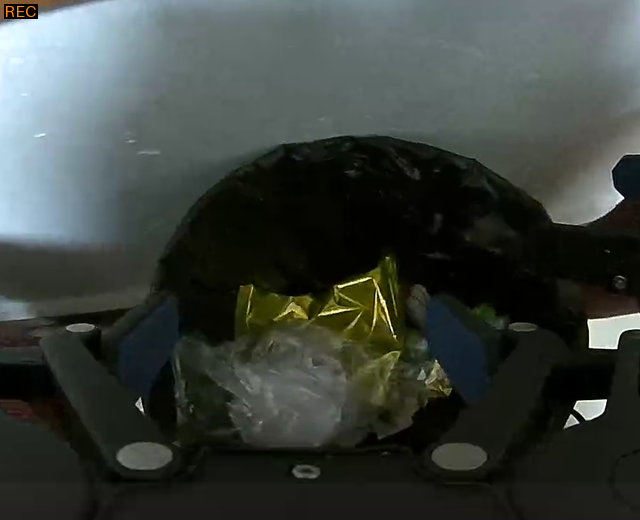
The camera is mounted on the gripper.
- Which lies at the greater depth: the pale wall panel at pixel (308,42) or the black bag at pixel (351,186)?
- It would be the black bag.
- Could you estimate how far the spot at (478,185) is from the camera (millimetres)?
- 372 millimetres or so.
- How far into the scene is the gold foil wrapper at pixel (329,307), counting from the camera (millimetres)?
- 437 millimetres.
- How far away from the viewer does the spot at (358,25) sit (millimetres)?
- Its depth is about 250 millimetres.
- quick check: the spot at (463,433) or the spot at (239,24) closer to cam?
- That would be the spot at (463,433).
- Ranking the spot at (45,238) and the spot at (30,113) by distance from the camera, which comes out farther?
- My answer is the spot at (45,238).
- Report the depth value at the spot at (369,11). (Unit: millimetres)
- That's 240 millimetres.
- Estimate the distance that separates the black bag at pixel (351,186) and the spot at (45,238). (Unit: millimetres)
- Somewhere around 267 millimetres.
